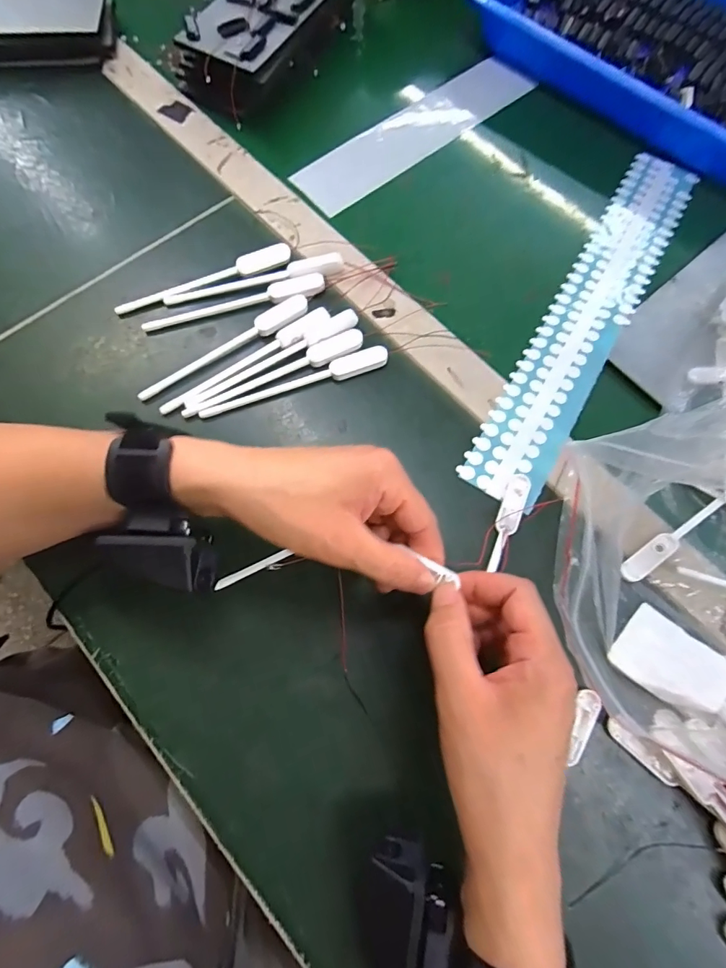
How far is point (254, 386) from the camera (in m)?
0.338
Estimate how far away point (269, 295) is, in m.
0.356
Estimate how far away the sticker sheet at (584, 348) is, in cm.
37.6
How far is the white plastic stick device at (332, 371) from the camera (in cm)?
34.0
